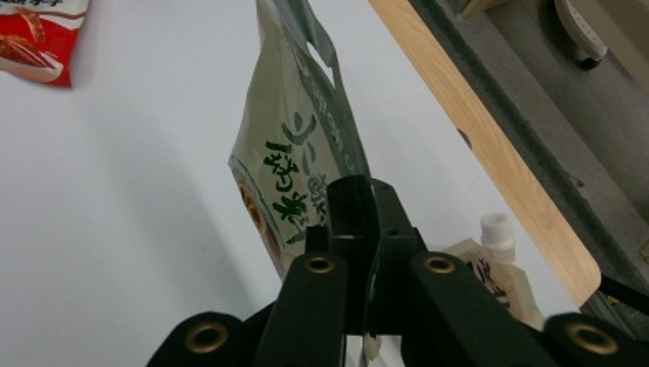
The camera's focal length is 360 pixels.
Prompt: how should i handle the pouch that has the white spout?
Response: gently, without squeezing it

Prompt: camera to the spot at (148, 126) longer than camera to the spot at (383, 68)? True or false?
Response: false

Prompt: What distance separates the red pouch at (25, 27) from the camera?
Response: 0.318m

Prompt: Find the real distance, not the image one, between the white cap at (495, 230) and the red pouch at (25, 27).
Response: 0.419m

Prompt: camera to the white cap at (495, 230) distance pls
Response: 0.216m

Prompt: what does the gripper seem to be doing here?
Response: it seems to be picking up or moving a packet with green writing at the table.

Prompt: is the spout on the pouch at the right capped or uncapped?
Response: capped

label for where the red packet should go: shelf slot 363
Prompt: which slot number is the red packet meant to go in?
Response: the red packet should go in shelf slot 363.

